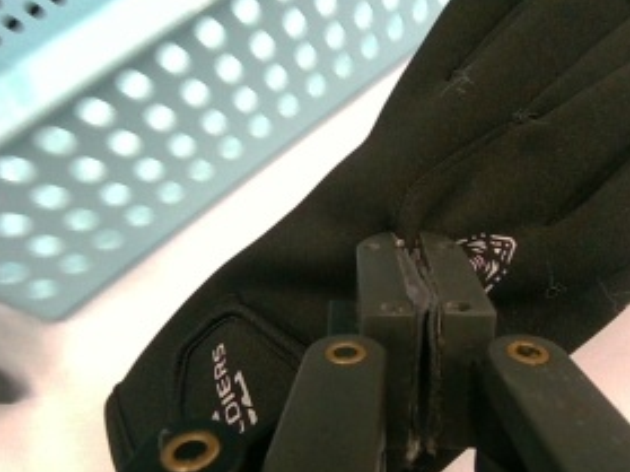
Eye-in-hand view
(1) Is the perforated basket wall @ column 111, row 120 nearer than 30 cm to the camera or not?
Solution: Yes
(2) Which is farther from the spot the photo was taken from, the point at column 37, row 156 or the point at column 37, row 430?
Solution: point at column 37, row 430
(3) The point at column 229, row 238 is how far from the camera? Use cm. Digits only.
Solution: 21.2
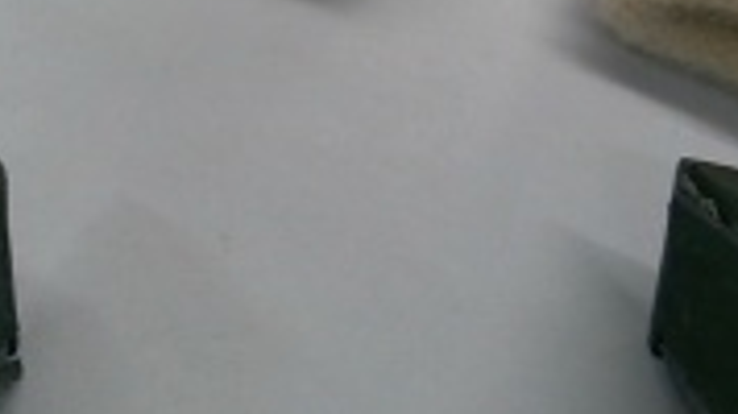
(4) Is the point at column 491, row 200 nearer than 30 cm to the camera or not?
Solution: Yes
(5) Which is farther from the spot the photo was taken from, the point at column 271, row 6 or the point at column 686, row 213?
Solution: point at column 271, row 6
(6) The point at column 201, row 175 is how far from the camera? Use cm. Digits only.
Solution: 11.4
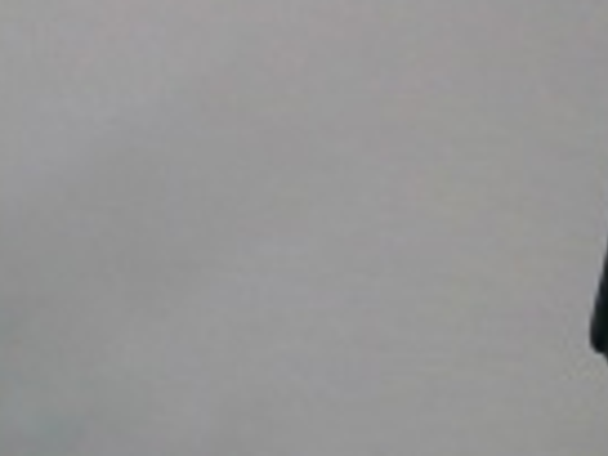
(7) Is the point at column 534, row 207 nearer than 40 cm to the camera or not?
Solution: Yes
(8) The point at column 207, row 149 is how far from the camera? Use cm. Digits only.
Solution: 25.8
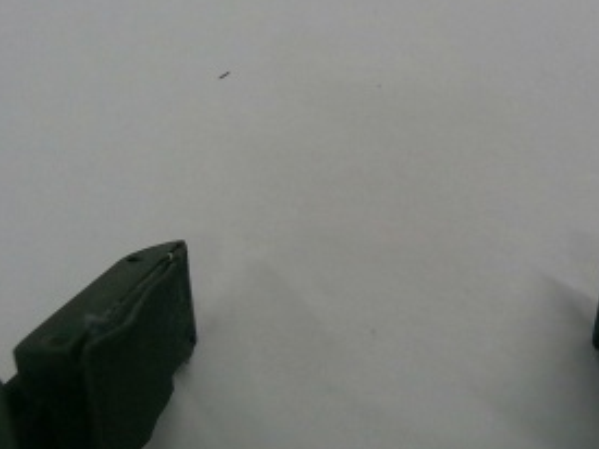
(9) Is the desk @ column 362, row 140 nearer than 5.6 cm to the camera or not?
Solution: No
(10) The point at column 495, row 173 is how far from the camera? Use cm. Digits only.
Solution: 11.7
